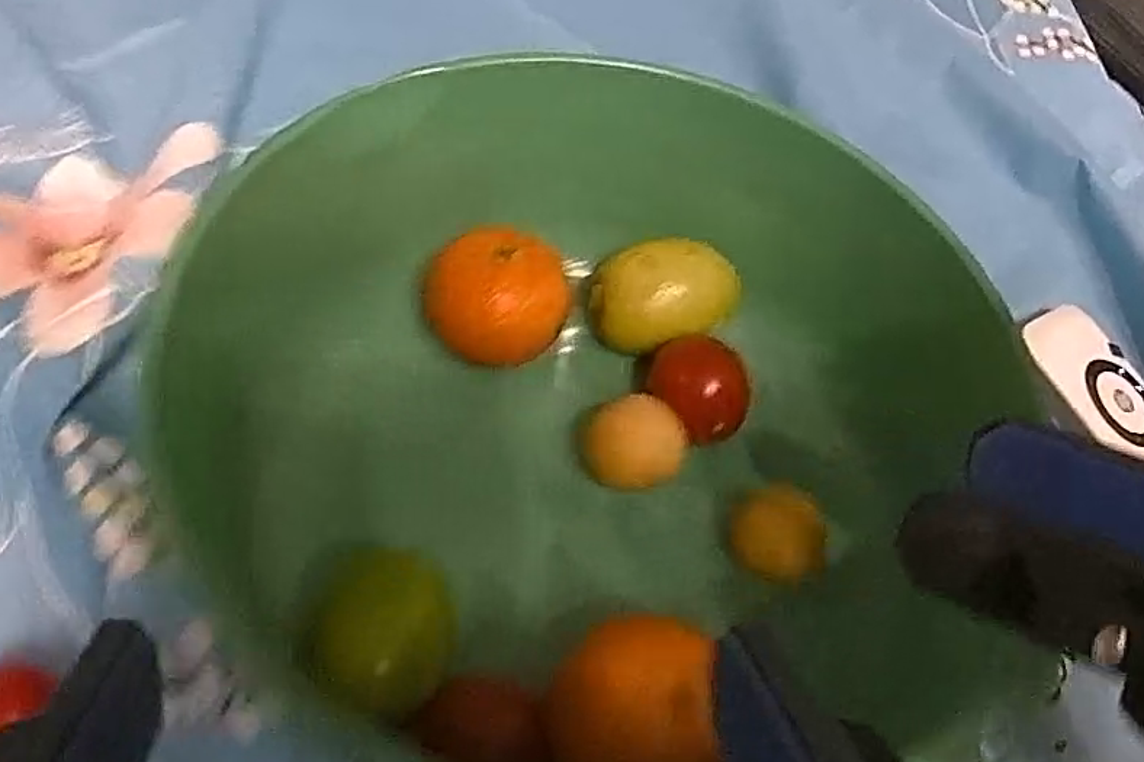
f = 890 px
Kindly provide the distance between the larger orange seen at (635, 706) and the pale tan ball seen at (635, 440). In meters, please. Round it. ~0.08 m
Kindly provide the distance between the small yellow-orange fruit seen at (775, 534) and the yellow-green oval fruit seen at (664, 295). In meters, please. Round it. ~0.08 m
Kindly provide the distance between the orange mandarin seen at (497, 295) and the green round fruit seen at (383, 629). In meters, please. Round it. ~0.10 m
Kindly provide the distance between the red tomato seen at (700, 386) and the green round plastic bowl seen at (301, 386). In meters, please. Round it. ~0.11 m
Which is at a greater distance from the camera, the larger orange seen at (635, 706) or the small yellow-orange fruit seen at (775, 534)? the small yellow-orange fruit
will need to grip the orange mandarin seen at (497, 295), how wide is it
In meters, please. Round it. ~0.04 m
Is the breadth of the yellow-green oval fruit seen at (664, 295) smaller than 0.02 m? no
